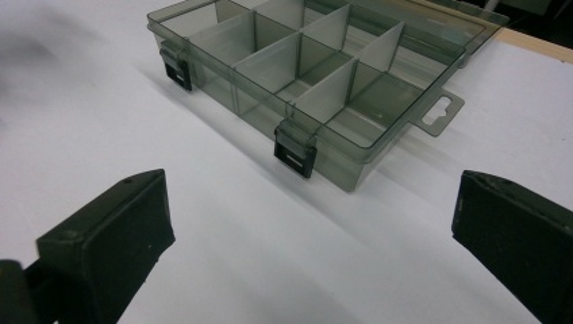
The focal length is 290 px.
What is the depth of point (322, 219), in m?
0.164
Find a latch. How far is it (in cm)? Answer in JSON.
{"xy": [176, 65], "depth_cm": 20.8}
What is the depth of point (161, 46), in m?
0.213
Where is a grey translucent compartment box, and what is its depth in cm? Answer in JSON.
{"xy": [277, 50], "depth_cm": 20.3}
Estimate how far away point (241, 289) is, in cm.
13.9
